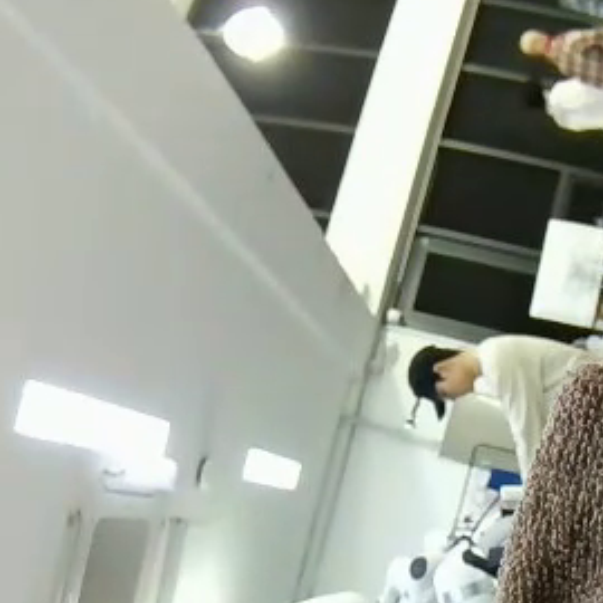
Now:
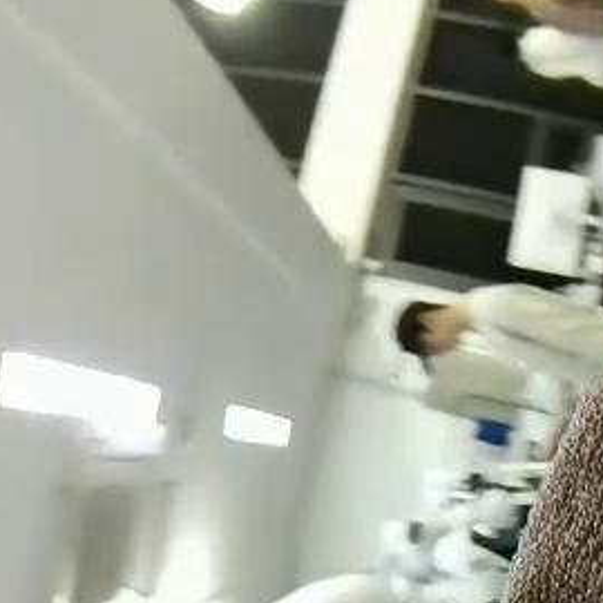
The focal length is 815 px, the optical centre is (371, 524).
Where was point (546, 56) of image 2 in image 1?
[570, 109]
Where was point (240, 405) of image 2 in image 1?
[257, 448]
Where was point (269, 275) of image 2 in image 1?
[288, 319]
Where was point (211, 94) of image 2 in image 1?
[235, 135]
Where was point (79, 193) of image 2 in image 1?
[100, 223]
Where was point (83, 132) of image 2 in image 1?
[106, 164]
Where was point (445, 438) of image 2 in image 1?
[458, 488]
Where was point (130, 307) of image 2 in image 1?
[147, 340]
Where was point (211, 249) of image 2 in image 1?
[230, 288]
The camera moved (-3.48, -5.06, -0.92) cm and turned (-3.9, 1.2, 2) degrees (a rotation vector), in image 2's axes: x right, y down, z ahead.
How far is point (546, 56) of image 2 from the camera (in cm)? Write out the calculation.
In image 1: (570, 109)
Lens distortion: too large to triangulate
Depth ~ 458.6 cm
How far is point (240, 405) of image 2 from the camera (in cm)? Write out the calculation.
In image 1: (257, 448)
Lens distortion: small
Corrected for the turn = (257, 448) rotated by (3.9, -1.2, -2) degrees = (235, 396)
Shift in y = 396 - 405 = -9 px, too small to triangulate
Depth ~ 444.2 cm
